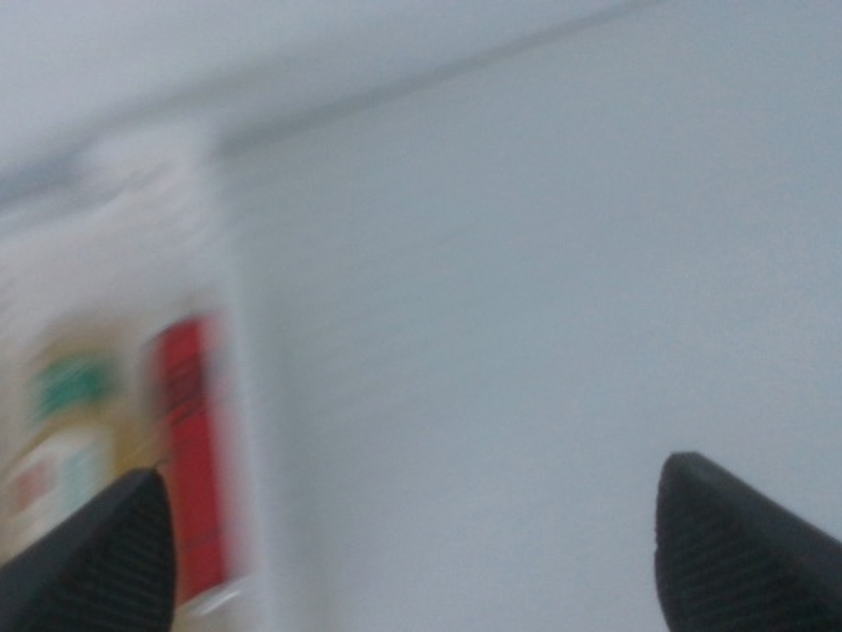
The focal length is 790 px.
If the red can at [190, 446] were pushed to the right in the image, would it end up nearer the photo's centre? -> Yes.
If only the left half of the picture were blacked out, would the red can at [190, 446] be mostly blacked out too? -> Yes.
